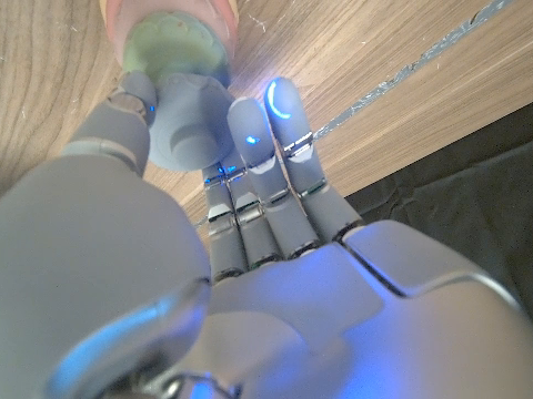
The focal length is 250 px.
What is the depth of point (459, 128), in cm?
41.1
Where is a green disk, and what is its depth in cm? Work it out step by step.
Location: (174, 50)
Edges: (124, 45), (225, 50)
Size in pixels = √((225 − 124)² + (50 − 45)²) = 101 px
Actual size ≈ 5.5 cm
Depth = focal length × actual size ÷ size in pixels = 250 × 5.5 ÷ 101 = 13.6 cm
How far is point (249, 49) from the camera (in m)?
0.221
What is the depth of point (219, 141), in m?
0.133
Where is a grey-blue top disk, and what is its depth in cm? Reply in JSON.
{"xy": [182, 128], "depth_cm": 12.3}
